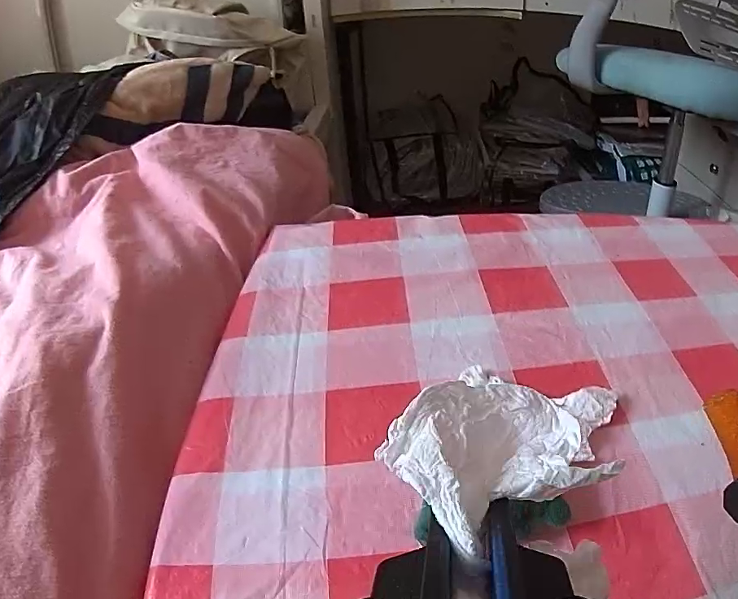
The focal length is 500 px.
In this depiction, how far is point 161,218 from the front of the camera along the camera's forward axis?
0.444m

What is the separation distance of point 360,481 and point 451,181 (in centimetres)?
126.1

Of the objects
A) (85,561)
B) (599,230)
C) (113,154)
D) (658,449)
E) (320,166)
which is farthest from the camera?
(320,166)

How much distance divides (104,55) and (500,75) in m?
1.160

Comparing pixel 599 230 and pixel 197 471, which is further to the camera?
pixel 599 230

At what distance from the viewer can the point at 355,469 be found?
248 mm

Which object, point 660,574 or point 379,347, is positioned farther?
point 379,347

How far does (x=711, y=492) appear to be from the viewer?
201 millimetres

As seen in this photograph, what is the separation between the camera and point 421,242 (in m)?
0.423

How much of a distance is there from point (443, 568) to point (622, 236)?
1.327 ft

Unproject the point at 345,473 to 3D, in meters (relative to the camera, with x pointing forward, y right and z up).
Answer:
(0.247, -0.014, -0.088)

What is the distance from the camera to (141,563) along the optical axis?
0.698 ft

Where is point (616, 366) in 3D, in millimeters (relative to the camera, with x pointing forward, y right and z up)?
(285, 154, -39)

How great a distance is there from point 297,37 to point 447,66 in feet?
2.454

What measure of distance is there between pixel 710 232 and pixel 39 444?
566 millimetres

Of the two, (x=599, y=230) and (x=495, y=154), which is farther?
(x=495, y=154)

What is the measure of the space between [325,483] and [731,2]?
788 mm

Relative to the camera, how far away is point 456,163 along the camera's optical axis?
1.383 meters

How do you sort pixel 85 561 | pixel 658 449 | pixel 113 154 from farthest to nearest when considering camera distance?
pixel 113 154 → pixel 658 449 → pixel 85 561

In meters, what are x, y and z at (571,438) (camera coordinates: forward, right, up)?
(0.131, 0.058, -0.039)

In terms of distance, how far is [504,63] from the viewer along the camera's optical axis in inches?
57.54

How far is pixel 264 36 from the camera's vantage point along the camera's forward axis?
84.2cm

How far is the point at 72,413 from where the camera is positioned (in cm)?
25.5
